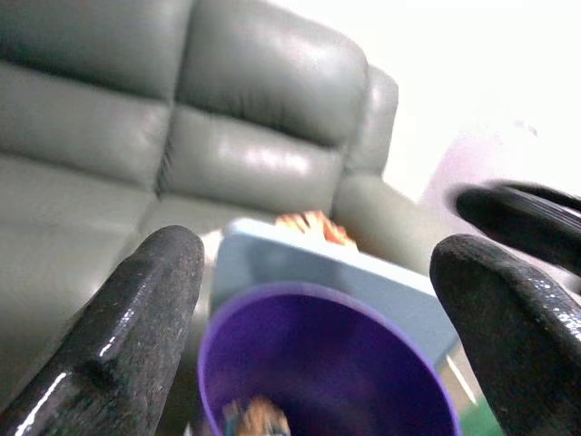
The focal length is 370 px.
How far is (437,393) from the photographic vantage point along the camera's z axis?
0.421 meters

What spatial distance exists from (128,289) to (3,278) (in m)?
0.649

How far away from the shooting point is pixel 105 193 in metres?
0.846

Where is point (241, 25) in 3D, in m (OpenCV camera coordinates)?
(-0.133, -0.482, 0.928)

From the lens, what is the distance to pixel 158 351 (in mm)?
71

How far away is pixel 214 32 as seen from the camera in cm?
91.8

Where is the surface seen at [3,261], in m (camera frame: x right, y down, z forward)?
(-0.458, 0.070, 0.576)

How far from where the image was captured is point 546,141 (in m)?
1.071

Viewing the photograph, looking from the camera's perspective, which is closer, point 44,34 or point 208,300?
point 208,300

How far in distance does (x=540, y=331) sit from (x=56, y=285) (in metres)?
0.671

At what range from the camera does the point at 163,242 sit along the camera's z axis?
8.6 centimetres

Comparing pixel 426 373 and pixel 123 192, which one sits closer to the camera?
pixel 426 373

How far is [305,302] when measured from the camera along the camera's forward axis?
1.641 ft

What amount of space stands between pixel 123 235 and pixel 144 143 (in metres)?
0.294

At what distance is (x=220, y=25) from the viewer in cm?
91.9

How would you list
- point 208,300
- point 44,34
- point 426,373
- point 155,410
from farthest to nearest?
1. point 44,34
2. point 208,300
3. point 426,373
4. point 155,410

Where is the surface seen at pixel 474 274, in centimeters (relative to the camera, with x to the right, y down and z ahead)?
(4.1, 1.3, 8.3)

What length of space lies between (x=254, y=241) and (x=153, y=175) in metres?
0.562

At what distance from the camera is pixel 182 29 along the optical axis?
3.009 feet

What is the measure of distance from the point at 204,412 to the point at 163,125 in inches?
31.63

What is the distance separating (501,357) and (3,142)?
3.536ft

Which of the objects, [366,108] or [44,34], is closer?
[44,34]

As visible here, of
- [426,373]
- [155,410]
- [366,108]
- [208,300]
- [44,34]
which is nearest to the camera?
[155,410]
